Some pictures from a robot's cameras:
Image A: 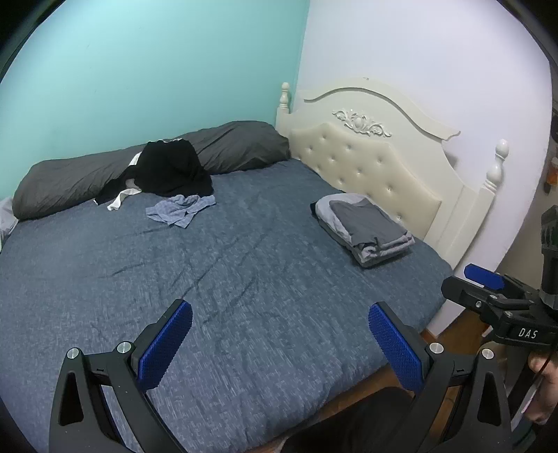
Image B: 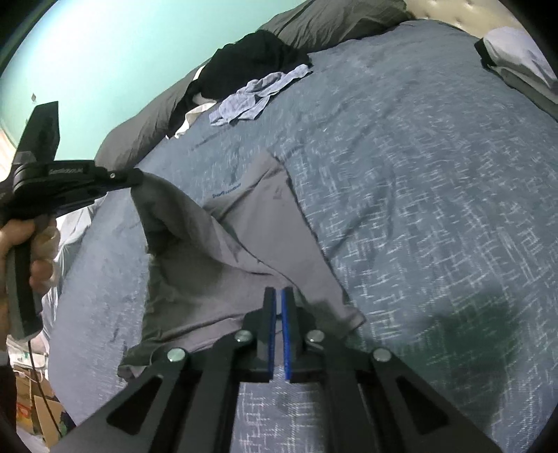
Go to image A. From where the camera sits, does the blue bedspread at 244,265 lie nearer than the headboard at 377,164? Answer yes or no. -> yes
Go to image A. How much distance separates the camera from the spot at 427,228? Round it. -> 78 cm
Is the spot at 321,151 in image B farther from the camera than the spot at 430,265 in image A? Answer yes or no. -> no
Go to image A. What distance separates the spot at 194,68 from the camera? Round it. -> 95 cm
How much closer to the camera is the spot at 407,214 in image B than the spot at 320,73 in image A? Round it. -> 96 cm
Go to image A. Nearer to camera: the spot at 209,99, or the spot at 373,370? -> the spot at 373,370
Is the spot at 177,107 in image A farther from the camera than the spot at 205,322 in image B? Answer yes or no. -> yes
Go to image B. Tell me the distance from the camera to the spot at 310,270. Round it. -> 16 cm
